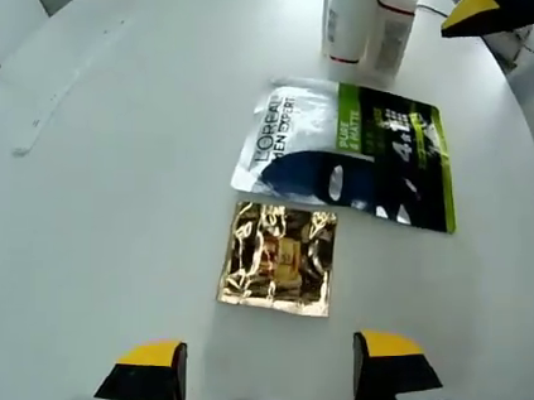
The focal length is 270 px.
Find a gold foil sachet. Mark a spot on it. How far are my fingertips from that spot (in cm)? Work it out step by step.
Where the fingertips would meet: at (251, 317), depth ≈ 12.4 cm
Gold foil sachet: at (279, 259), depth ≈ 15.5 cm
Forward = object depth - fingertip depth = 15.5 - 12.4 = 3.1 cm
Right of the fingertips ≈ 1.6 cm
Down from the fingertips ≈ -2.4 cm
Straight-line distance = √(forward² + right² + down²) = √(3.1² + 1.6² + (-2.4)²) = 4.2 cm
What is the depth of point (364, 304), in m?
0.141
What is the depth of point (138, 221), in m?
0.173
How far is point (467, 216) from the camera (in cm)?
15.3
